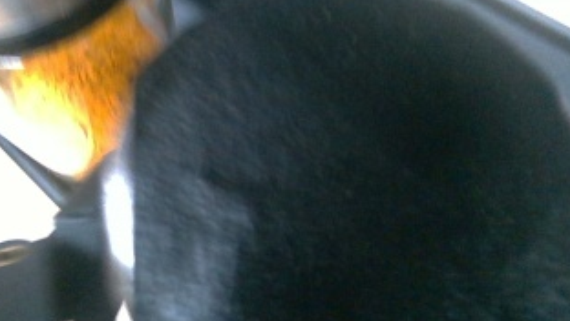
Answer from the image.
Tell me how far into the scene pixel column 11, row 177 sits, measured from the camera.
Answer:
The depth is 16.3 cm.
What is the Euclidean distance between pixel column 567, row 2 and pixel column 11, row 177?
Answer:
Just about 29.1 cm.
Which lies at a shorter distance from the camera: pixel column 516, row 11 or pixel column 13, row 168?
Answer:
The closer one is pixel column 13, row 168.
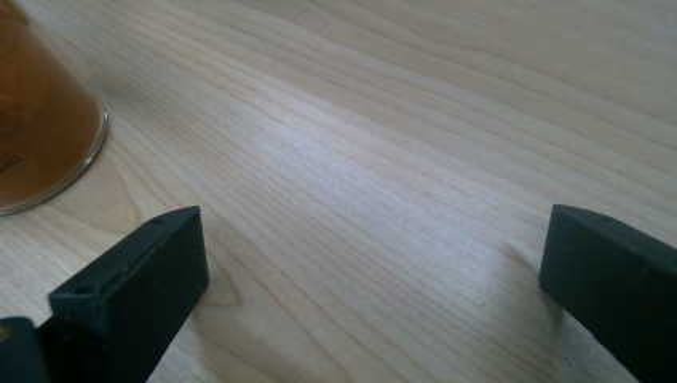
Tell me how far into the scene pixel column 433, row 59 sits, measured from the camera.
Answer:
The depth is 11.7 cm.
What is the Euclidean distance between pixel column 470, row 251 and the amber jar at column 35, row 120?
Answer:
Just about 10.9 cm.
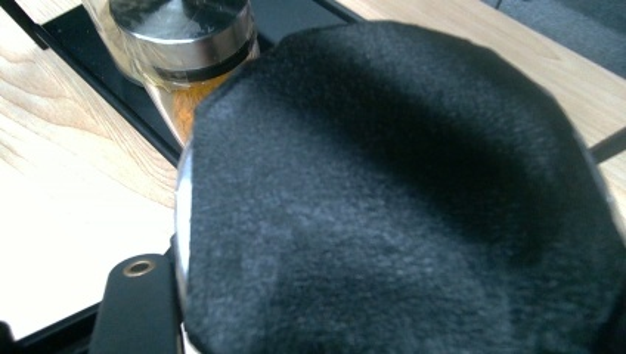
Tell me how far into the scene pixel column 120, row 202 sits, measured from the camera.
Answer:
The depth is 21.6 cm.
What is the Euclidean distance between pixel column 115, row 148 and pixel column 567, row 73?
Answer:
Just about 38.3 cm.
